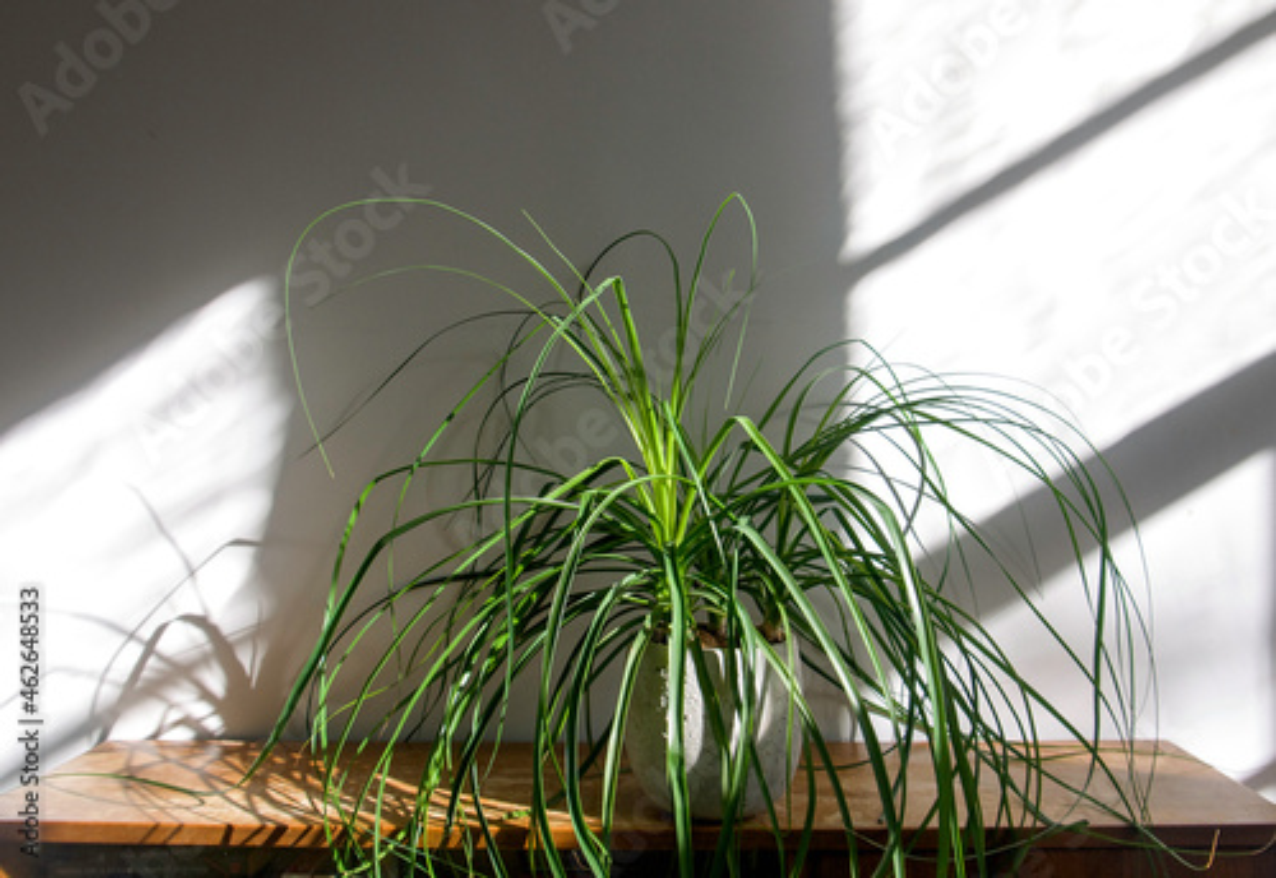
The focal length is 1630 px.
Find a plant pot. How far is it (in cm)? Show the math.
Position in the image: (703, 738)
Endpoints: (629, 721), (800, 744)
Size in pixels = √((800 - 629)² + (744 - 721)²) = 173 px
Real size ≈ 14.5 cm
Distance = focal length × real size / size in pixels = 1630 × 14.5 / 173 = 136.6 cm
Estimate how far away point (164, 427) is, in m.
1.675
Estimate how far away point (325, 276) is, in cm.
166.3
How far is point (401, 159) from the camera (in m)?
1.654
